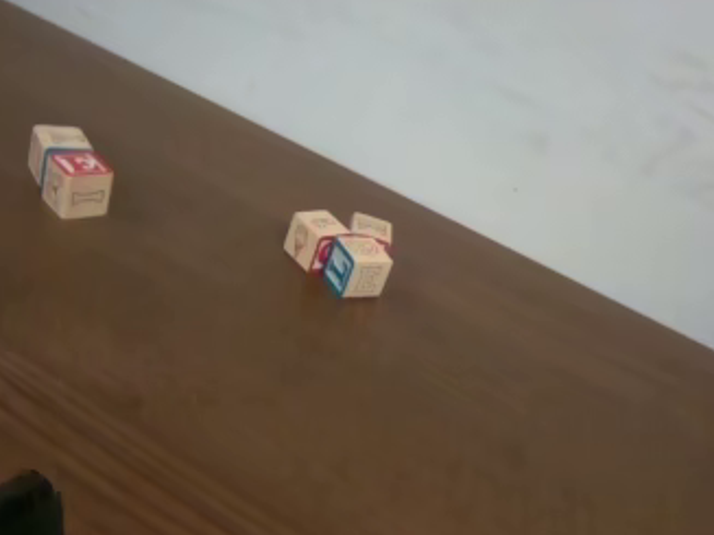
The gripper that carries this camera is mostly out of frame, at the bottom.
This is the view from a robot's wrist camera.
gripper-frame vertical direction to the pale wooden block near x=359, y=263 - Down
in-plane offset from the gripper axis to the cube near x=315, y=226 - Left 59 mm and down 111 mm
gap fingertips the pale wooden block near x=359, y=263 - 365 mm
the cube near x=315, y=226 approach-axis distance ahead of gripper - 370 mm
